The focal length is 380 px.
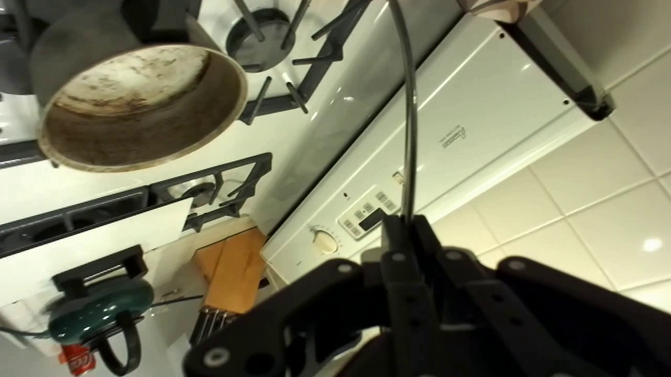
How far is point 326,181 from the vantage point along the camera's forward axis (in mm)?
654

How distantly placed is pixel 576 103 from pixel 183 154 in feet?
1.275

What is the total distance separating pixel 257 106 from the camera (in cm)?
53.7

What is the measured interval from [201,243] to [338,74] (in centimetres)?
65.5

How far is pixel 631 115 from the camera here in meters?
0.422

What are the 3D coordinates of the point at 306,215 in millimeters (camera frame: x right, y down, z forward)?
(-62, 49, 753)

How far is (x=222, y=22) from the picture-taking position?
0.391 metres

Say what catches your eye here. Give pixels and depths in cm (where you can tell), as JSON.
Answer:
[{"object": "knife block", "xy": [230, 272], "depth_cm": 104.4}, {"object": "fork", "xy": [410, 114]}]

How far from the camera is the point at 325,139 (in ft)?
2.231

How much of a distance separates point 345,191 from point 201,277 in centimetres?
65.8

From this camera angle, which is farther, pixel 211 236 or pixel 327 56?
pixel 211 236

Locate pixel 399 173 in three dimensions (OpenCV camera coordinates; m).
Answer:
(0.086, -0.025, 0.545)

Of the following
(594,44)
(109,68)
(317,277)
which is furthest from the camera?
(594,44)

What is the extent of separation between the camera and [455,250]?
130 mm

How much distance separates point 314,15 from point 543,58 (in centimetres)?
25.8

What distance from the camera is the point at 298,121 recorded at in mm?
672

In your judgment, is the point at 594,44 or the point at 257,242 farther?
the point at 257,242

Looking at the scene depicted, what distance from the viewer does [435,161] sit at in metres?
0.496
